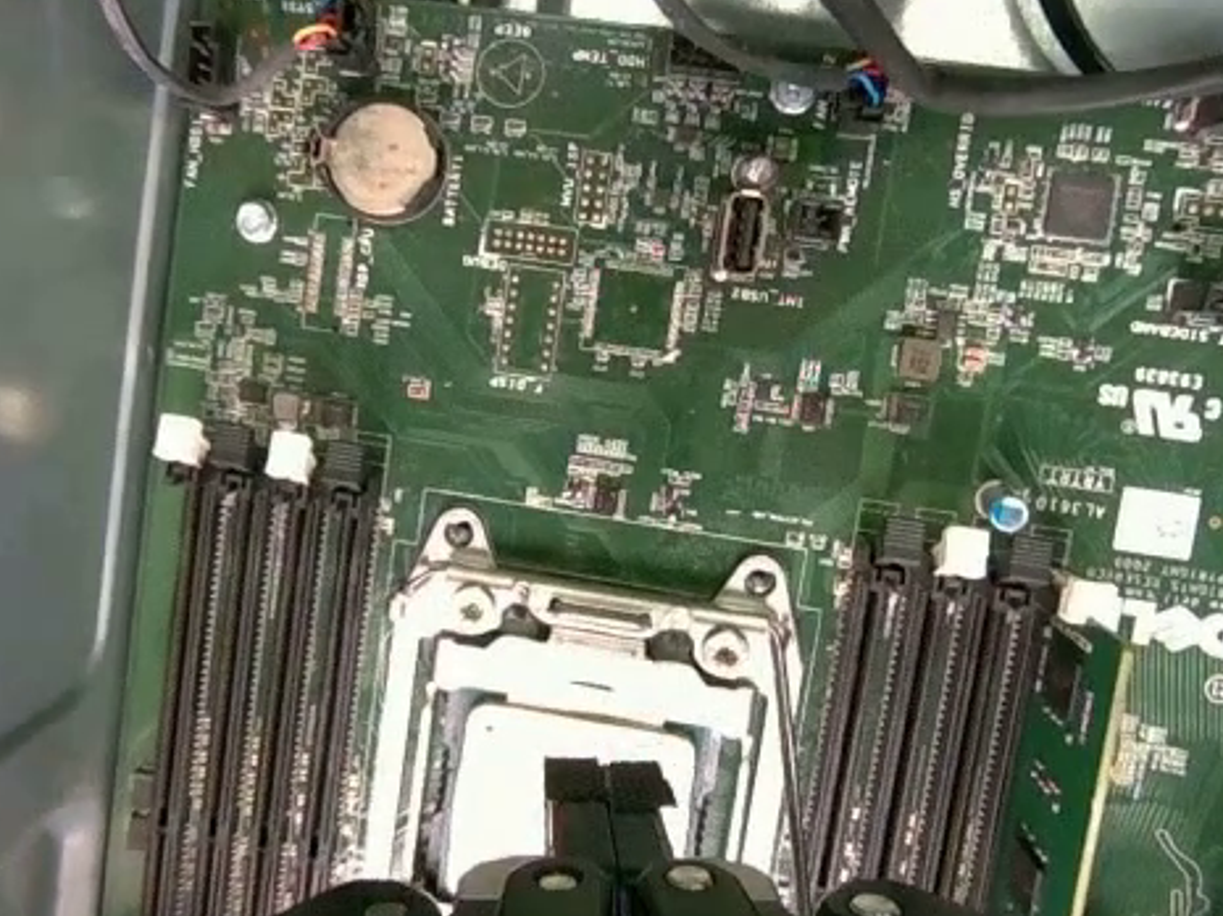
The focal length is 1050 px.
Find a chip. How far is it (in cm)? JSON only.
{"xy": [1079, 214], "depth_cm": 18.0}
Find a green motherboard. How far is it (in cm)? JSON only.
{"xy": [645, 311], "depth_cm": 19.0}
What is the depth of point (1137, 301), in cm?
18.0
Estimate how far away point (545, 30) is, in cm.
18.9
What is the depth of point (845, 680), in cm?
18.7
